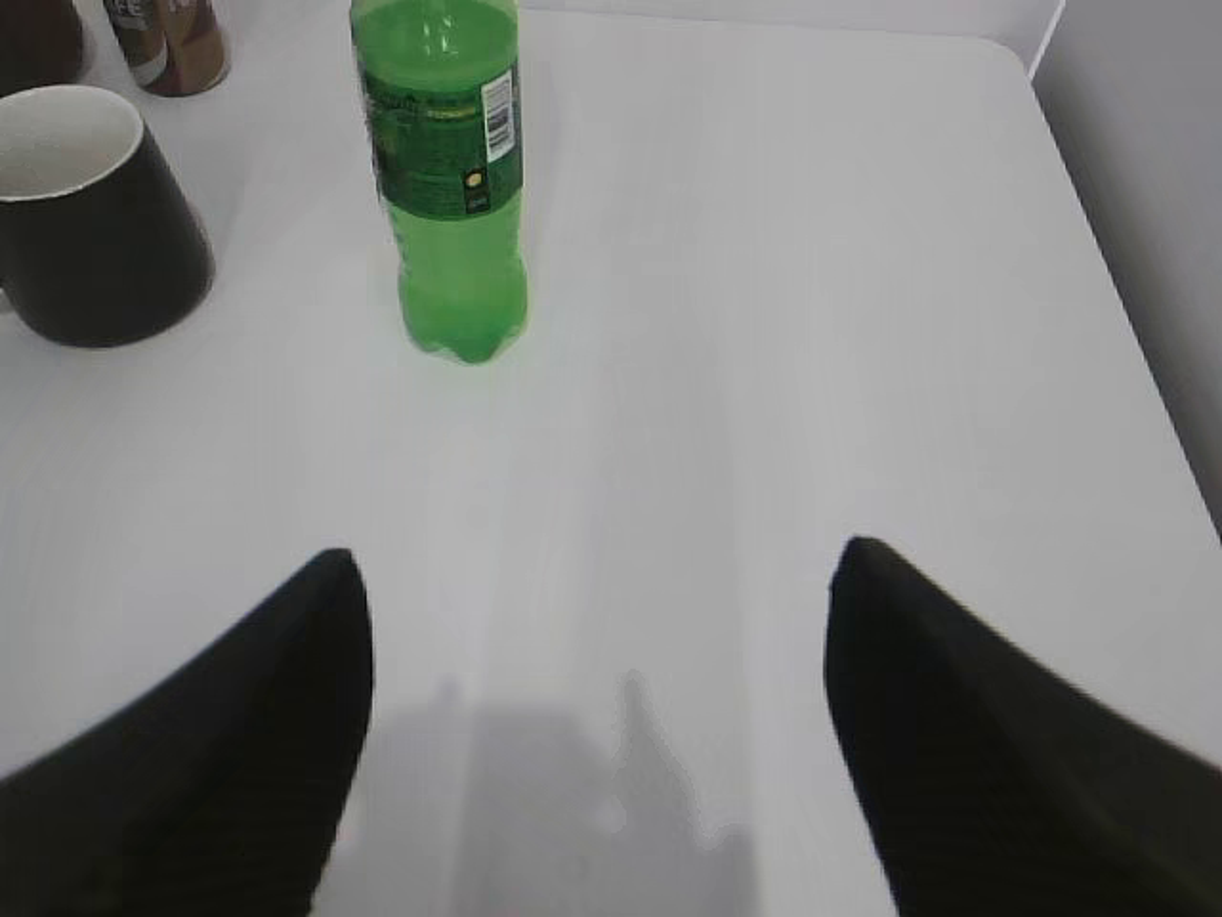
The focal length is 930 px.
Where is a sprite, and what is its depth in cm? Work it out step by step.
Location: (443, 182)
Edges: (376, 183), (521, 178)
Size in the image = √((521 − 376)² + (183 − 178)²) = 145 px
Real size ≈ 5.7 cm
Depth = focal length × real size / size in the image = 930 × 5.7 / 145 = 36.6 cm
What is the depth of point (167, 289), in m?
0.431
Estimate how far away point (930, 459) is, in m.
0.417
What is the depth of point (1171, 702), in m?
0.357
